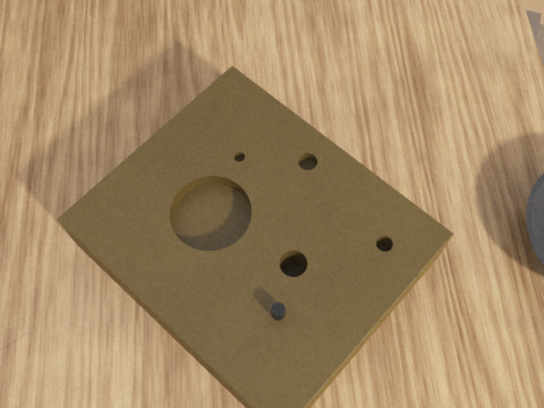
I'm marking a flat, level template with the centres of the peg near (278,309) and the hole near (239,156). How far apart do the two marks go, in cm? 8.8
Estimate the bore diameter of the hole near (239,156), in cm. 0.6
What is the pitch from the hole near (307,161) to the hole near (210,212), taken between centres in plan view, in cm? 5.8
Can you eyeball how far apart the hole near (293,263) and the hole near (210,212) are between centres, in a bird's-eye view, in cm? 5.0
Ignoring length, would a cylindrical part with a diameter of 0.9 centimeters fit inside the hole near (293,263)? yes
